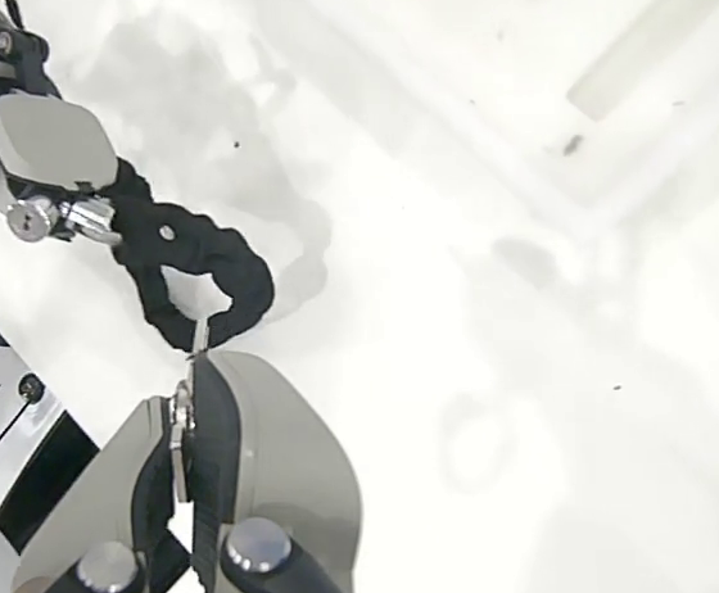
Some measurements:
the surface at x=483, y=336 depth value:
43.6 cm.
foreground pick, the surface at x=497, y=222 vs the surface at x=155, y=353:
The surface at x=497, y=222.
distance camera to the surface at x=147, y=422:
11.1 cm.
